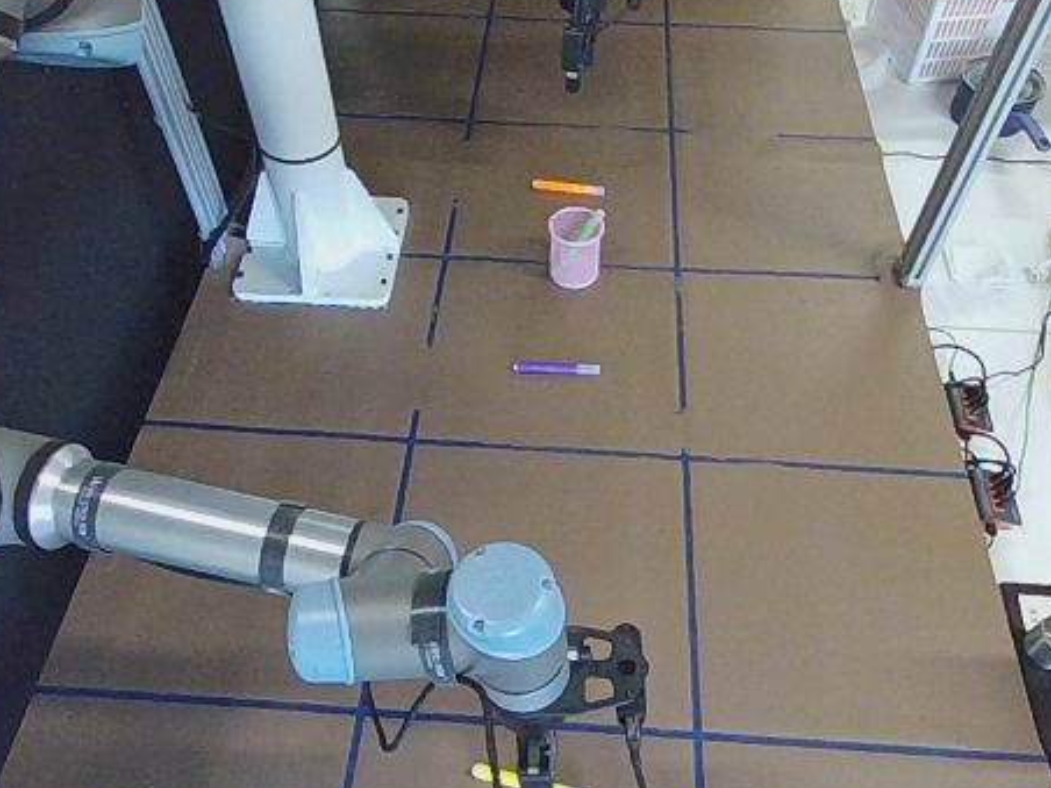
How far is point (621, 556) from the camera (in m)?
1.147
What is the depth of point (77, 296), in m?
1.225
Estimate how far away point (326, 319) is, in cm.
139.7
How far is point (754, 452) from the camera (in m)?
1.247
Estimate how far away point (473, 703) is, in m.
1.027
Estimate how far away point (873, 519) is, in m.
1.184
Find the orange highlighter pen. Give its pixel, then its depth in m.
(549, 184), 1.587 m
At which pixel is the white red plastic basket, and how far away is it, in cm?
(940, 3), 181.3 cm
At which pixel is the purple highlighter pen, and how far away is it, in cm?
(563, 368), 132.9 cm
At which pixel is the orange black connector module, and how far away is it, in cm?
(968, 400), 138.7 cm
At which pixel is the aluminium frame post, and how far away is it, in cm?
(984, 135), 120.1 cm
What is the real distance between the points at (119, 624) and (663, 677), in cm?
68.7
